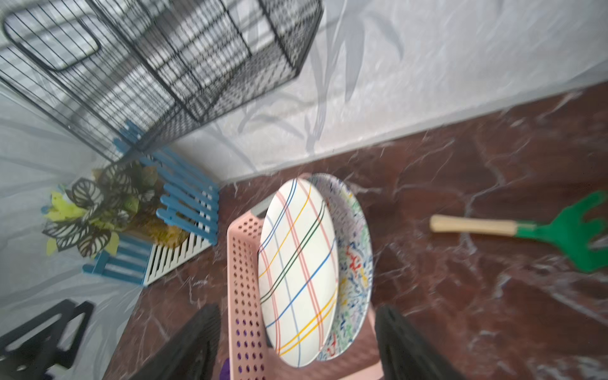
hand lined up w/ the speckled plate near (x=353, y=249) to within 2 inches? True or false?

False

Could you work out how far sideways the hand needs to shift to line up with the plates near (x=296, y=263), in inches?

Left by 0.3 inches

I need to know whether the green rake is less than 30 inches from the hand's fingertips. True or false?

True

Please estimate how far the plates lies ahead of the gripper tips along its pointing axis. (Unit: inches)

7.6 inches

